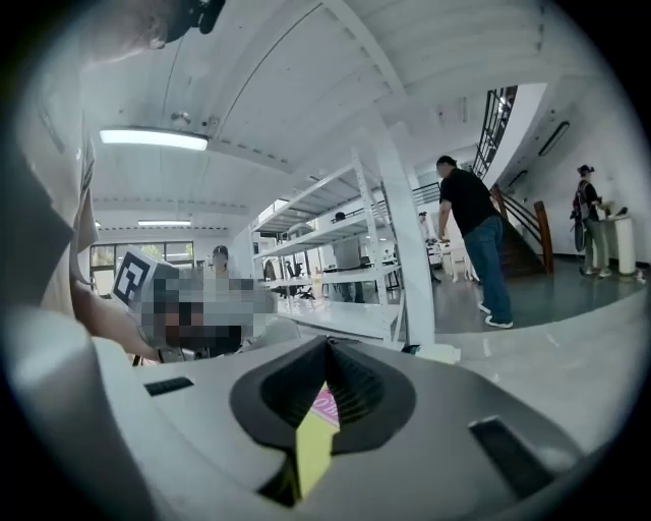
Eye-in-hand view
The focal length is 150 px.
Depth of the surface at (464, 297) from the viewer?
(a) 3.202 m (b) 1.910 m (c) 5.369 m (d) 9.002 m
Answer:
b
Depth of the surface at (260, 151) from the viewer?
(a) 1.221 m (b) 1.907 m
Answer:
b
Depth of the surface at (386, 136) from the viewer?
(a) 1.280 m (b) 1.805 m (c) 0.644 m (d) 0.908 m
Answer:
a
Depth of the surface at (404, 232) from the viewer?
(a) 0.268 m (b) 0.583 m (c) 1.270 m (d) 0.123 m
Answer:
c
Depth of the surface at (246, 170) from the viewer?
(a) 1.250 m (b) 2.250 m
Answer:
b
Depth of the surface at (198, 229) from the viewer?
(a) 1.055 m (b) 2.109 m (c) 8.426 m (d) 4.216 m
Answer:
d
